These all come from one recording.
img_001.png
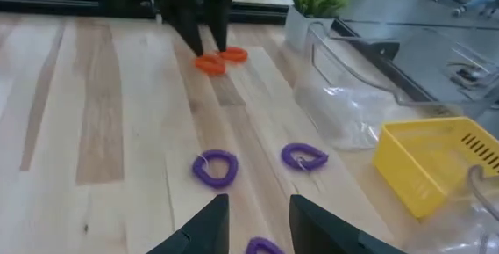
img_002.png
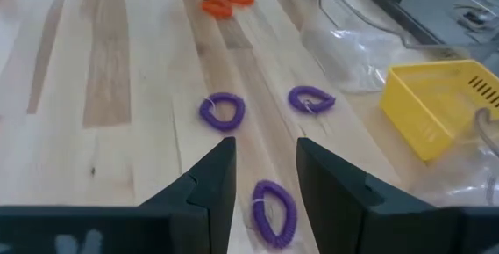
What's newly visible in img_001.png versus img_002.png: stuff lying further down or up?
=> Up.
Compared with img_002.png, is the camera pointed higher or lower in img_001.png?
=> Higher.
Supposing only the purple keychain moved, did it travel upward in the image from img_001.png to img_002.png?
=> Yes.
